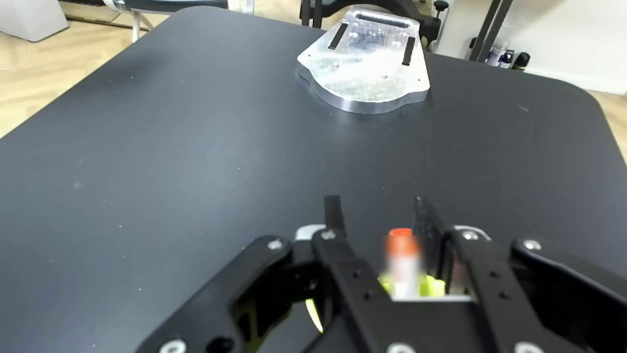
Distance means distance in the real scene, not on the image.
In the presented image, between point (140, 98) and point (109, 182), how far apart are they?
141mm

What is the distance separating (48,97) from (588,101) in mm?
1927

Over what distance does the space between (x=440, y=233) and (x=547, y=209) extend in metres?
0.319

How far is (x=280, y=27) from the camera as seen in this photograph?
0.619m

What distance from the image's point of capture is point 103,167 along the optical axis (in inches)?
14.68

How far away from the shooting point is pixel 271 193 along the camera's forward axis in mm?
368

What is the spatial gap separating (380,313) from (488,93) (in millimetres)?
535

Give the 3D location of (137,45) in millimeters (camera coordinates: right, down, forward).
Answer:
(-269, -201, 543)

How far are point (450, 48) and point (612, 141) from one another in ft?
6.068

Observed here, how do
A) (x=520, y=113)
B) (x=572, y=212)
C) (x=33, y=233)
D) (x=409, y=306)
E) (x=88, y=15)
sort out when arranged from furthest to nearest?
(x=88, y=15) → (x=520, y=113) → (x=572, y=212) → (x=33, y=233) → (x=409, y=306)

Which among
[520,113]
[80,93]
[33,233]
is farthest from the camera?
[520,113]

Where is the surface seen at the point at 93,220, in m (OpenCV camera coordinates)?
(-0.203, 0.039, 0.329)

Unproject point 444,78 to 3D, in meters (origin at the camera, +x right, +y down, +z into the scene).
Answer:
(0.197, -0.153, 0.550)

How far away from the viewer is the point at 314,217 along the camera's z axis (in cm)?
35.2

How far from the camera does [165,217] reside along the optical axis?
0.338 metres

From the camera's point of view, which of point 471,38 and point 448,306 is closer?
point 448,306

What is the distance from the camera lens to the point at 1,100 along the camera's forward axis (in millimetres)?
1556

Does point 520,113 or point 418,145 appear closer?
point 418,145

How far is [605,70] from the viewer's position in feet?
6.621

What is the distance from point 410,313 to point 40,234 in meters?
0.350

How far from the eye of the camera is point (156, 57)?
523 millimetres

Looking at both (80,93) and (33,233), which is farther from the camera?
(80,93)

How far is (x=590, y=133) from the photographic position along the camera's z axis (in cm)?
48.5
